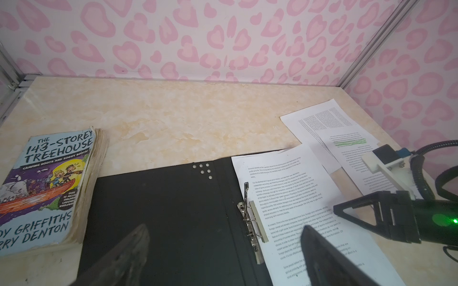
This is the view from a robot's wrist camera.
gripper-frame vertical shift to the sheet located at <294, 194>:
Down by 171 millimeters.
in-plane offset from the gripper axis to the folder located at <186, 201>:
Left by 67 millimeters, down by 146 millimeters.
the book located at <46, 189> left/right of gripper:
Left.
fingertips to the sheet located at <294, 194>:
319 millimeters.
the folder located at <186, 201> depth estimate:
311 millimeters.
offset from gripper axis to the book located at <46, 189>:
Left by 278 millimeters, down by 88 millimeters.
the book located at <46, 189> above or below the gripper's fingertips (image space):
Above.
